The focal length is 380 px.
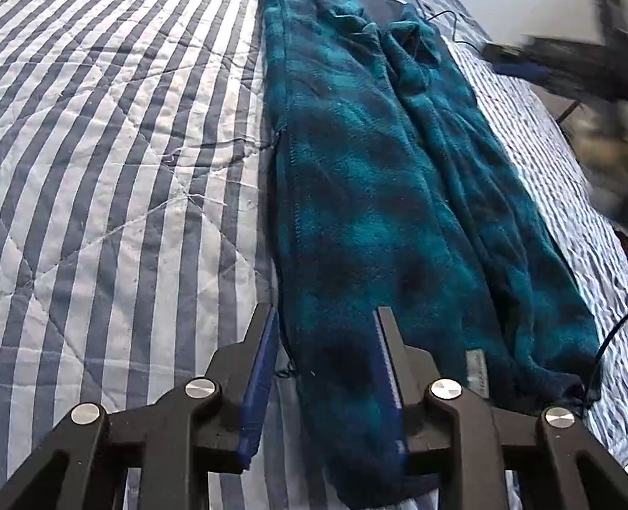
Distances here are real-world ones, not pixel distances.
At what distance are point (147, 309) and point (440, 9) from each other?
1.081 meters

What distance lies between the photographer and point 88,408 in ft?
0.225

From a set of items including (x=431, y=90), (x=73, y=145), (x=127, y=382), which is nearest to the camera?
(x=127, y=382)

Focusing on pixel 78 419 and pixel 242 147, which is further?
pixel 242 147

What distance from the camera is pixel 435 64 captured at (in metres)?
0.439

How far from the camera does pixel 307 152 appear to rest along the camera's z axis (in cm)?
23.7

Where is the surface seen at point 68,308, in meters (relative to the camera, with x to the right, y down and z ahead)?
(-0.113, 0.027, 0.149)

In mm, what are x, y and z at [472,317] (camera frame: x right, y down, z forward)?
(97, 40, 218)

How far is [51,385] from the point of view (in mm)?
129

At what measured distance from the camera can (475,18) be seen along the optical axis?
1.550 meters

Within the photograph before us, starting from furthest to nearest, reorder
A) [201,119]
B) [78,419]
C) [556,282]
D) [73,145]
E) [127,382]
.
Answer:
[556,282] → [201,119] → [73,145] → [127,382] → [78,419]

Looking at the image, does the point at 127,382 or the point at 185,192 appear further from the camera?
the point at 185,192

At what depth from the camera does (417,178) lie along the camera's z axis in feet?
0.854

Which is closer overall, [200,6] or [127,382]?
[127,382]

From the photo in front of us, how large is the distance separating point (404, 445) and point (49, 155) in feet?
0.719

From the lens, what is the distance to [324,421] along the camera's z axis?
0.525 ft

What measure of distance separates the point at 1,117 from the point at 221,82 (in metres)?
0.168

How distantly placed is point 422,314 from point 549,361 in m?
0.136

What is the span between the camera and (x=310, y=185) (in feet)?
0.736

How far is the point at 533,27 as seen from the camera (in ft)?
5.056

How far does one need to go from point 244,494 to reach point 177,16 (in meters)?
0.373

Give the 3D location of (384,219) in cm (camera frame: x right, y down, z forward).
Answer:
(4.3, -2.1, 23.0)

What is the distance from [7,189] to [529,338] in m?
0.335
